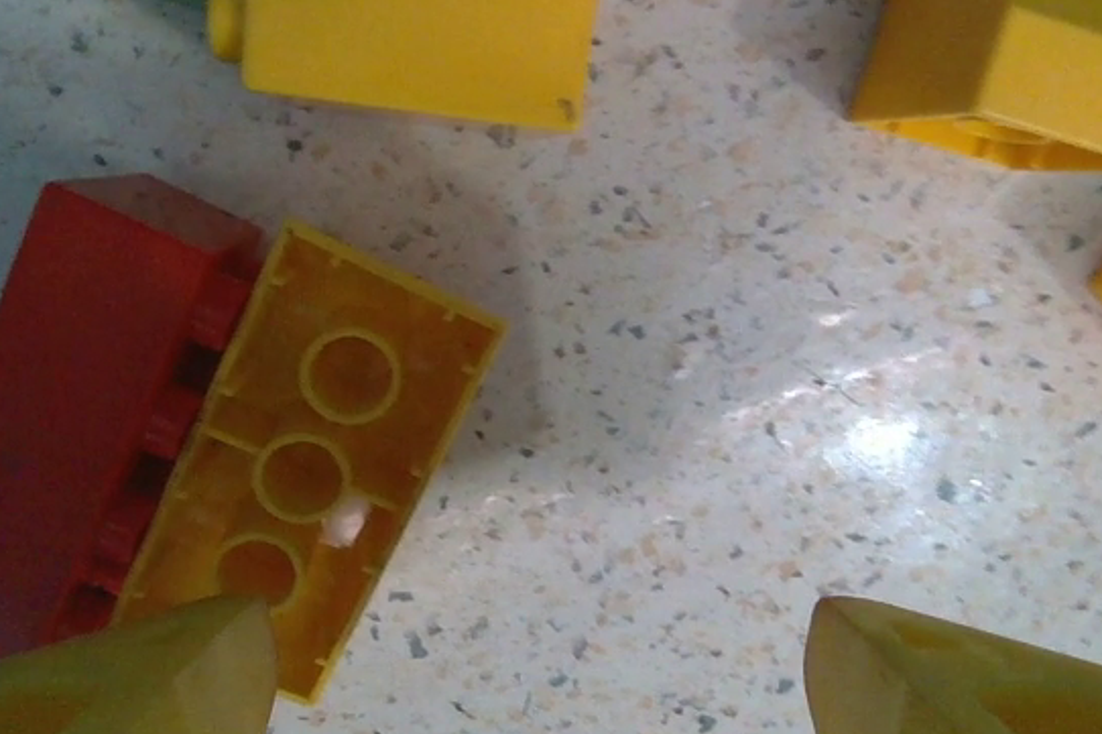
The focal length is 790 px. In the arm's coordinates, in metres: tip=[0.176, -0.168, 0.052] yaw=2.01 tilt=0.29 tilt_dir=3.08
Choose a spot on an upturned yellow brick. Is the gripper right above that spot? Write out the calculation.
Upturned yellow brick: at (314, 442)
Going straight down, the gripper lands at: (503, 497)
Gap right in the picture ~ -0.026 m
Gap up in the picture ~ 0.020 m
Picture right, in the arm's axes = (cos(yaw), sin(yaw)) = (cos(2.01), sin(2.01)) = (-0.425, 0.905)
Picture up, in the arm's axes = (-sin(yaw), cos(yaw)) = (-0.905, -0.425)
Move = gap right * picture right + gap up * picture up = -0.026 * (-0.425, 0.905) + 0.020 * (-0.905, -0.425) = (-0.007, -0.032) m
Target = tip + move = (0.176, -0.168) + (-0.007, -0.032) = (0.169, -0.200) m
Distance to move = sqrt((-0.007)**2 + (-0.032)**2) = 0.033 m
Lined up (within 0.02 m)? 0.033 >= 0.02, so no
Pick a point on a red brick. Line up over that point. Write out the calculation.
Red brick: at (39, 452)
Going straight down, the gripper lands at: (503, 497)
Gap right in the picture ~ -0.059 m
Gap up in the picture ~ 0.021 m
Picture right, in the arm's axes = (cos(yaw), sin(yaw)) = (cos(2.01), sin(2.01)) = (-0.425, 0.905)
Picture up, in the arm's axes = (-sin(yaw), cos(yaw)) = (-0.905, -0.425)
Move = gap right * picture right + gap up * picture up = -0.059 * (-0.425, 0.905) + 0.021 * (-0.905, -0.425) = (0.006, -0.062) m
Target = tip + move = (0.176, -0.168) + (0.006, -0.062) = (0.182, -0.230) m
Distance to move = sqrt(0.006**2 + (-0.062)**2) = 0.062 m
Lined up before the move (within 0.02 m)? 0.062 >= 0.02, so no
